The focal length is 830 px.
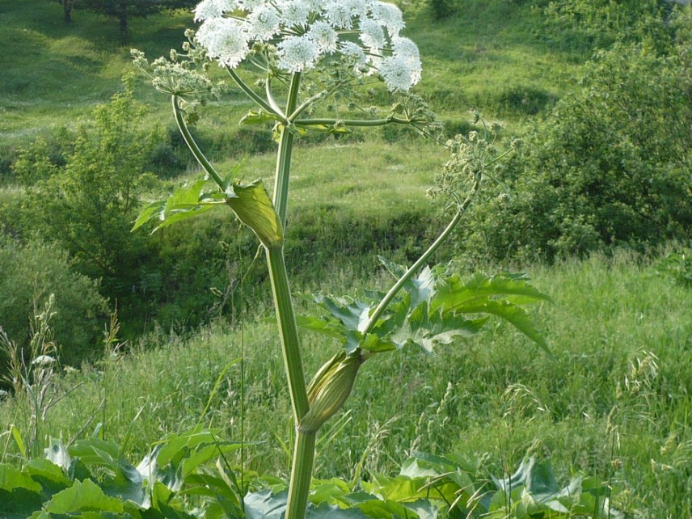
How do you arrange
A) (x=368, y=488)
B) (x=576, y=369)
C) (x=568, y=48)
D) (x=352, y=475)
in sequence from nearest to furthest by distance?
(x=368, y=488) < (x=352, y=475) < (x=576, y=369) < (x=568, y=48)

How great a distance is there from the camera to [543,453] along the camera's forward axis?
4.44 meters

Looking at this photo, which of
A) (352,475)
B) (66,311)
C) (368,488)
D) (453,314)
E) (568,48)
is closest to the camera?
(453,314)

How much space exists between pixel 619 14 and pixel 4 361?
29.2 m

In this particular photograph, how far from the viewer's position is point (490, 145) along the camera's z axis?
2509 millimetres

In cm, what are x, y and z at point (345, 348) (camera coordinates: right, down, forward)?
(0, 23, 209)

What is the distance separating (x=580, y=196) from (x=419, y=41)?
25.4m

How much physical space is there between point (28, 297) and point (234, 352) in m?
10.6

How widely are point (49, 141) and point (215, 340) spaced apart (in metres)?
22.7

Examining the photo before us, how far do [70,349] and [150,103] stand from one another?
21528 mm

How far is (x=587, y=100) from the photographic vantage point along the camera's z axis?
15154 mm

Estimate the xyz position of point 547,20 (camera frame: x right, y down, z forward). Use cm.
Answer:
(907, -1073, 3743)

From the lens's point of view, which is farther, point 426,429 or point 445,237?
point 426,429

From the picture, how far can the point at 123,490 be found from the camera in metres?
2.15

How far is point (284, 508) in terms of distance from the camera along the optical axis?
2165mm

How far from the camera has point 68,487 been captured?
1.98 metres

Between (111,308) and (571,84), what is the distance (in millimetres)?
18763

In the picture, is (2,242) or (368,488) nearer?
(368,488)

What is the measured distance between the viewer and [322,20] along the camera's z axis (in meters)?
2.29

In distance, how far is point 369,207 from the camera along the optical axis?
20964mm

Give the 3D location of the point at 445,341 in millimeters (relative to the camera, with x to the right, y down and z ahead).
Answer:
(255, 211, 2121)

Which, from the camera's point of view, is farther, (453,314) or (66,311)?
(66,311)

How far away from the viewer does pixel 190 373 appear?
6.39m
